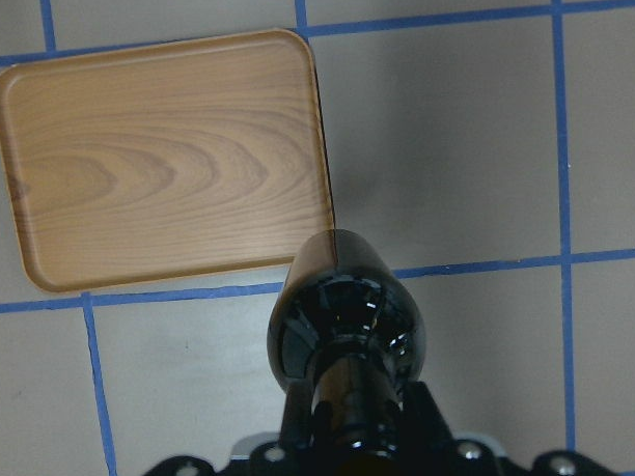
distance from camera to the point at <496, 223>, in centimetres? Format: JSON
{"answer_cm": 47.6}
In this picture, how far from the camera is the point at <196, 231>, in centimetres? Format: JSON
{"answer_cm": 47.5}
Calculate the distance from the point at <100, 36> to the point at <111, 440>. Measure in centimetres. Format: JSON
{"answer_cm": 40.8}
